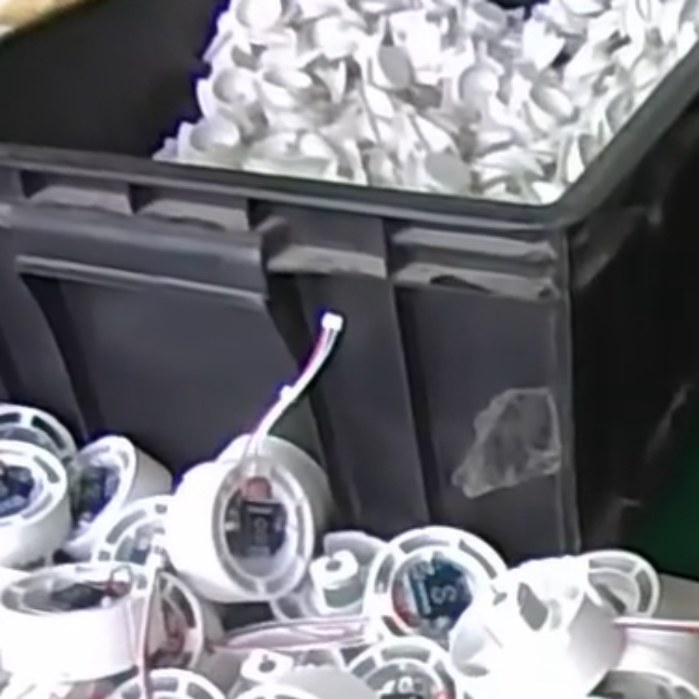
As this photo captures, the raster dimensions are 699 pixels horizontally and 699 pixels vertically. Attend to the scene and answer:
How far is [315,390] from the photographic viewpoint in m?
0.481

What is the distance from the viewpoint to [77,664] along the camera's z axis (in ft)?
1.358

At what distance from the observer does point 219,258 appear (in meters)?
0.454

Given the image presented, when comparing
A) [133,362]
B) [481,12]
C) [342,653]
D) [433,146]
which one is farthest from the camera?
[481,12]

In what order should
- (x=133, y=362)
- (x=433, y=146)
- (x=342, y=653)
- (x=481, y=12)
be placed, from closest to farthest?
1. (x=342, y=653)
2. (x=133, y=362)
3. (x=433, y=146)
4. (x=481, y=12)

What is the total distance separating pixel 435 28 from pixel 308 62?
8.3 cm

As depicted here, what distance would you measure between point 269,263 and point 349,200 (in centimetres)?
4.4

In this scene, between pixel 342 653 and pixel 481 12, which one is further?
pixel 481 12

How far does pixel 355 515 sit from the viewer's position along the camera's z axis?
50.8cm

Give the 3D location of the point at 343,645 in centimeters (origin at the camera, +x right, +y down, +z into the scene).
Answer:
(-0.2, 10.8, 44.5)

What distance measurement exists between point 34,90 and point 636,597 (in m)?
0.430

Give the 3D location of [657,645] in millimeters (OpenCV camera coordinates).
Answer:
(99, 95, 386)

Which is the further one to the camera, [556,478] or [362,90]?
[362,90]

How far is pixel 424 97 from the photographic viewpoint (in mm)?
747

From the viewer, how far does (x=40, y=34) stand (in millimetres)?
703

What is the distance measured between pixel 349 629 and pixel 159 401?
0.175m

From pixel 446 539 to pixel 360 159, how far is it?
0.263m

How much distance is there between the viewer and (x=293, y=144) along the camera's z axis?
66.7 cm

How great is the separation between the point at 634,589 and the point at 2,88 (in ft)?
1.398

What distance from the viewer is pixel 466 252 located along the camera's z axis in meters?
0.414

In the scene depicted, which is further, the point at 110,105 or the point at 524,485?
the point at 110,105

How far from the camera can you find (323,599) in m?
0.477

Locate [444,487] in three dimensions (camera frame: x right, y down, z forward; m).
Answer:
(0.037, 0.053, 0.478)
